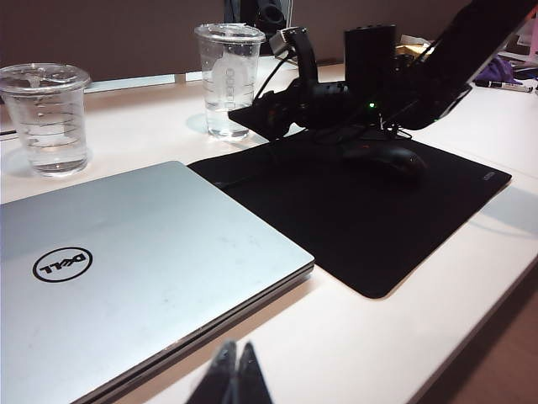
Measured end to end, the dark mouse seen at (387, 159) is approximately 11.0 cm.
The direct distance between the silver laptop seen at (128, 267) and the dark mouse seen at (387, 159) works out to 34.5 cm.
